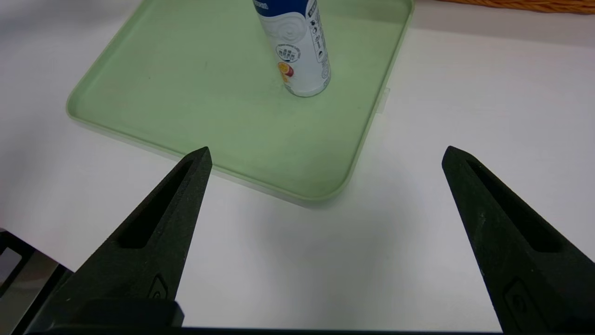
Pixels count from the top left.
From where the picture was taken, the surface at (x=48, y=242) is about 12.5 in away.
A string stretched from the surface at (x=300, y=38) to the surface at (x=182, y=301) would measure 9.7 in.
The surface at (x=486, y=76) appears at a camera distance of 11.2 in.
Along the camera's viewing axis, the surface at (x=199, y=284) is 10.4 in out.
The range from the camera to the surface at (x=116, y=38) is 16.7 in.
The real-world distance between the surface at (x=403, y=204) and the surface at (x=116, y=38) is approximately 17.5 in.
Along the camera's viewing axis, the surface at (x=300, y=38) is 9.7 in out.
